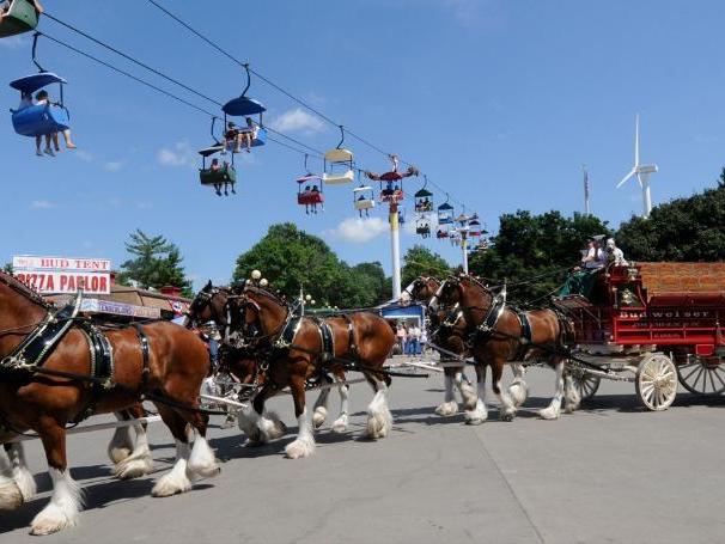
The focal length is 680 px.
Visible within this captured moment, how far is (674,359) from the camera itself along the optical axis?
11.8 metres

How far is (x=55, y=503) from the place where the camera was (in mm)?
5648

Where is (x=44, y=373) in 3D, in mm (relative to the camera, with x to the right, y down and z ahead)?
(-2640, 845, 5621)

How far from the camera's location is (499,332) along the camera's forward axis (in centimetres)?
1072

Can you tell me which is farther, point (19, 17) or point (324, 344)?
point (324, 344)

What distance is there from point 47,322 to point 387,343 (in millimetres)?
5700

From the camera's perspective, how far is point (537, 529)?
5.07m

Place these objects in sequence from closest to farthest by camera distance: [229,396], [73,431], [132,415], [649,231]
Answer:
[73,431]
[132,415]
[229,396]
[649,231]

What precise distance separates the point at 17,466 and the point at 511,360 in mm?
7439

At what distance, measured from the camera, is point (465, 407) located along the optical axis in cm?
1223

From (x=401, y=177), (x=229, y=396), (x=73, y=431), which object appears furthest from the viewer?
(x=401, y=177)

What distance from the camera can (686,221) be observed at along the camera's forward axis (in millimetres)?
37156

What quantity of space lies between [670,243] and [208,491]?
120 ft

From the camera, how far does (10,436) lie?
635cm

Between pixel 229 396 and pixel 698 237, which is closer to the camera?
pixel 229 396

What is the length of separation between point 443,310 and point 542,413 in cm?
266

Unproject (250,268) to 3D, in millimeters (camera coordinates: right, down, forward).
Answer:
(-11174, -359, 67562)

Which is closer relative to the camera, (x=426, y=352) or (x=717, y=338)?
(x=717, y=338)

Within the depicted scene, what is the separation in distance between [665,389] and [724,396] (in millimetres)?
2586

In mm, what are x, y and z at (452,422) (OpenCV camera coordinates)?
(1459, 2434, 10922)

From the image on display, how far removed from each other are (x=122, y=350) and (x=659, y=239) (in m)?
37.3

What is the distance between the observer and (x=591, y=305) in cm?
1196

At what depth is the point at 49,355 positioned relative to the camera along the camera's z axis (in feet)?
18.9
